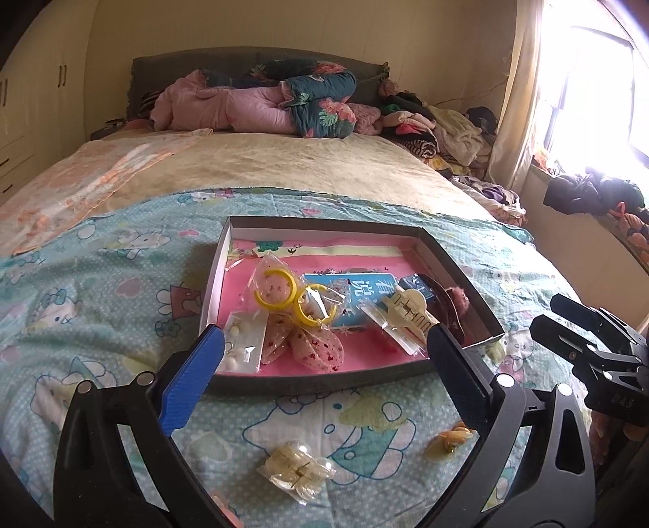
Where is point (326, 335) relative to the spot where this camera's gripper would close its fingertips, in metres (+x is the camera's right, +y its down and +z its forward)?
(0.003, 0.031, 0.077)

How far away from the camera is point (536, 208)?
129.7 cm

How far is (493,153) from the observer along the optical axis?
1441 mm

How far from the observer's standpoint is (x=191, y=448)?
0.397 feet

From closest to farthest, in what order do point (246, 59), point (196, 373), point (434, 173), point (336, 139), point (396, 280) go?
point (196, 373)
point (396, 280)
point (434, 173)
point (336, 139)
point (246, 59)

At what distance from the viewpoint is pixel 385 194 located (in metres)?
0.602

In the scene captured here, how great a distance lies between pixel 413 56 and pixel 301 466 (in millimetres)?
2680

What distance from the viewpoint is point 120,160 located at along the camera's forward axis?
580 millimetres

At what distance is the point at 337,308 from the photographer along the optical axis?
219 millimetres

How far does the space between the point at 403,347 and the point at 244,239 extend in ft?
0.803

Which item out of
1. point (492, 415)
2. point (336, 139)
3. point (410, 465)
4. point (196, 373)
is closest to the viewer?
point (492, 415)

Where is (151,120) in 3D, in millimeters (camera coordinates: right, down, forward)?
(-1118, -894, 1146)

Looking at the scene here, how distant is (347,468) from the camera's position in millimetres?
136

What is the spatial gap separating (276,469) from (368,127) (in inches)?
69.28

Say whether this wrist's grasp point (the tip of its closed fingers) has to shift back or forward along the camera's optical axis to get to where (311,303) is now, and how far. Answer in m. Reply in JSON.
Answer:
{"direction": "forward", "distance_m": 0.081}

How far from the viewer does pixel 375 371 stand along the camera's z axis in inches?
6.82

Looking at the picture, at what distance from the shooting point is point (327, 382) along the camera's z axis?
0.555 feet

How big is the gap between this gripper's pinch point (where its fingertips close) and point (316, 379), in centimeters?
6.1

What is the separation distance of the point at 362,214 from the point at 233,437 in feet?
1.373

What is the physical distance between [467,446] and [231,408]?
207 millimetres

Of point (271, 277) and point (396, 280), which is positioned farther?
point (396, 280)

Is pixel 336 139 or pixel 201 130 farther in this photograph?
pixel 336 139

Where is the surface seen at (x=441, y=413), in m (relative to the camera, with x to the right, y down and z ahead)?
(0.106, 0.139, 0.175)

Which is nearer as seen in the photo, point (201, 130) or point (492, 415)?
point (492, 415)

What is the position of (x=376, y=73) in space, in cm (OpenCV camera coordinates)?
(43.4, -152.8, 162.5)

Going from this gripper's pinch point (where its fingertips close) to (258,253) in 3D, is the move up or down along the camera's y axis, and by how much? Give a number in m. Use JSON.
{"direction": "up", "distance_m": 0.041}

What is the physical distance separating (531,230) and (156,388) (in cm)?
200.5
